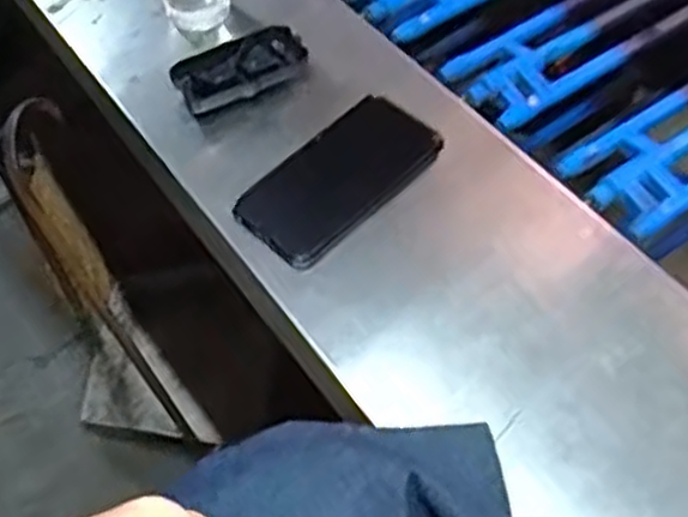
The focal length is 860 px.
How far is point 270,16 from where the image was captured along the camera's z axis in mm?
748

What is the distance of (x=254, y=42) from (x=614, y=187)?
320mm

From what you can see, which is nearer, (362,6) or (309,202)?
(309,202)

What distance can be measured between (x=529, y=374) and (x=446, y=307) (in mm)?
70

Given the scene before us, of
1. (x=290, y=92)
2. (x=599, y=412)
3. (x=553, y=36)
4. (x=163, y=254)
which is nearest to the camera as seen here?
(x=599, y=412)

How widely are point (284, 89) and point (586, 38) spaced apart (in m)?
0.310

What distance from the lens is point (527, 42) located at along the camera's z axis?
824 millimetres

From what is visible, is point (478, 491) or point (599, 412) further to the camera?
point (599, 412)

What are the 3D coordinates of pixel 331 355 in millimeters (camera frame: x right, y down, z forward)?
(-10, 64, 582)

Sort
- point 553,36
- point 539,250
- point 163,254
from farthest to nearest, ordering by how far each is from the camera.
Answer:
point 163,254
point 553,36
point 539,250

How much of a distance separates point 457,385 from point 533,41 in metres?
0.396

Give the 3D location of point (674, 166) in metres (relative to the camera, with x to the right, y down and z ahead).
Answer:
(0.270, -0.078, 0.740)

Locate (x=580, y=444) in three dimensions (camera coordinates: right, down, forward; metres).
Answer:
(0.143, 0.113, 0.555)

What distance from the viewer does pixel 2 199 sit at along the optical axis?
160.4 cm

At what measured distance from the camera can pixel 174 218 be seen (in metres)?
1.368

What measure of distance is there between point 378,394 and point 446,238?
136 mm

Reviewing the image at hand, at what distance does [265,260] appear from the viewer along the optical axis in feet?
1.994

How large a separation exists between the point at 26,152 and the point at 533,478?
3.502 ft

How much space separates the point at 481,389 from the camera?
575 millimetres

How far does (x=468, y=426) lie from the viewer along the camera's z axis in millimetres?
551

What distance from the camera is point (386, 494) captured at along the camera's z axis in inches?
19.22

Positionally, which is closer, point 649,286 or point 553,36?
point 649,286

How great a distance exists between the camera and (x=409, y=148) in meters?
0.680
